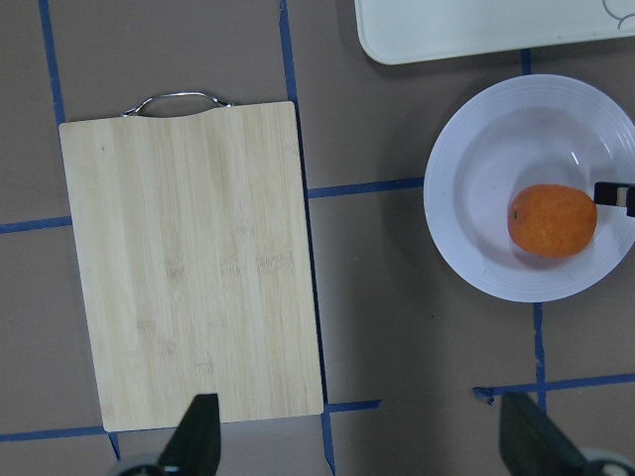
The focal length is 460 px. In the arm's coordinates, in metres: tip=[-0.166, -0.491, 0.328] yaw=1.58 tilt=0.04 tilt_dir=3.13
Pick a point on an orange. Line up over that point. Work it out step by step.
Orange: pixel (552, 218)
Spot straight below the gripper: (334, 271)
Offset right in the image: about 0.199 m
Offset up in the image: about 0.055 m
Image right, in the arm's axes = (cos(yaw), sin(yaw)) = (cos(1.58), sin(1.58)) = (-0.009, 1.000)
Image up, in the arm's axes = (-sin(yaw), cos(yaw)) = (-1.000, -0.009)
Move = offset right * image right + offset up * image up = 0.199 * (-0.009, 1.000) + 0.055 * (-1.000, -0.009) = (-0.057, 0.199) m
New position = tip + move = (-0.166, -0.491) + (-0.057, 0.199) = (-0.223, -0.292) m
Length of the move = sqrt((-0.057)^2 + 0.199^2) = 0.207 m
Lined up before the move (within 0.02 m)? 0.207 >= 0.02, so no
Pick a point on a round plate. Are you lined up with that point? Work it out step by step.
Round plate: pixel (537, 128)
Spot straight below the gripper: (334, 271)
Offset right in the image: about 0.206 m
Offset up in the image: about 0.145 m
Image right, in the arm's axes = (cos(yaw), sin(yaw)) = (cos(1.58), sin(1.58)) = (-0.009, 1.000)
Image up, in the arm's axes = (-sin(yaw), cos(yaw)) = (-1.000, -0.009)
Move = offset right * image right + offset up * image up = 0.206 * (-0.009, 1.000) + 0.145 * (-1.000, -0.009) = (-0.147, 0.205) m
New position = tip + move = (-0.166, -0.491) + (-0.147, 0.205) = (-0.313, -0.286) m
Length of the move = sqrt((-0.147)^2 + 0.205^2) = 0.252 m
Lined up (within 0.02 m)? 0.252 >= 0.02, so no
